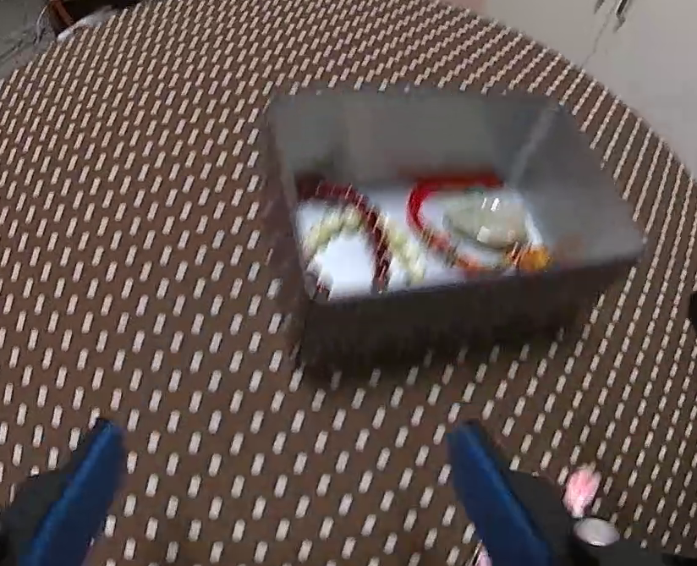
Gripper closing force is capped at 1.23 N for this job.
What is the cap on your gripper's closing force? My gripper's closing force is capped at 1.23 N.
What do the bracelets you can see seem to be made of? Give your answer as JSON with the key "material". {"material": "beads"}
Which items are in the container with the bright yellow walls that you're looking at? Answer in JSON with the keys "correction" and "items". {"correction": "The container's walls are grey, not yellow.", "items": ["dark red beaded loop", "pale cream beaded loop", "red cord with a pale green pendant-like piece"]}
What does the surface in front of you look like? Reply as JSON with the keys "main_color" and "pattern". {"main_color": "brown", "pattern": "rows of small pale dashes"}
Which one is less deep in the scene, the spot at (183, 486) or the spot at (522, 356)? the spot at (183, 486)
